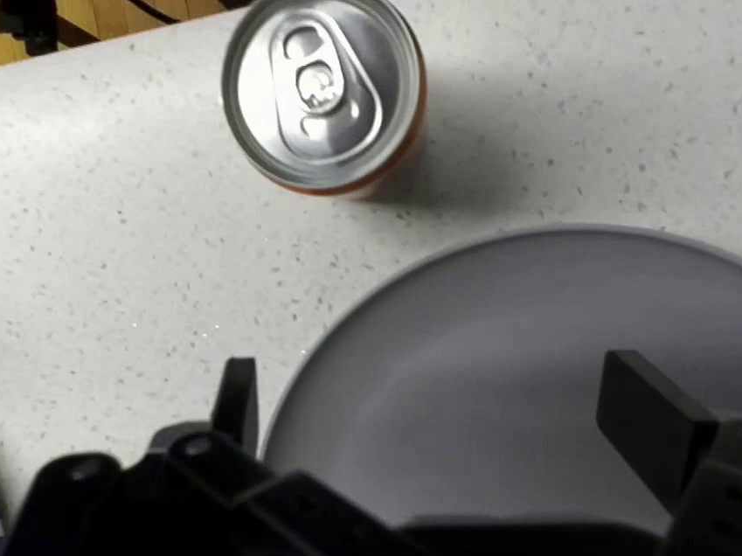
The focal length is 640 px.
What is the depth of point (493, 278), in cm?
26.1
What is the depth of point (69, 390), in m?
0.312
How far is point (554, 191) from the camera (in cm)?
26.0
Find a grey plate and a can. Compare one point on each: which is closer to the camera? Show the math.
Grey plate: pixel (437, 409), depth ≈ 27.8 cm
Can: pixel (324, 81), depth ≈ 16.9 cm
Depths: 16.9 < 27.8
Closer to the camera: can
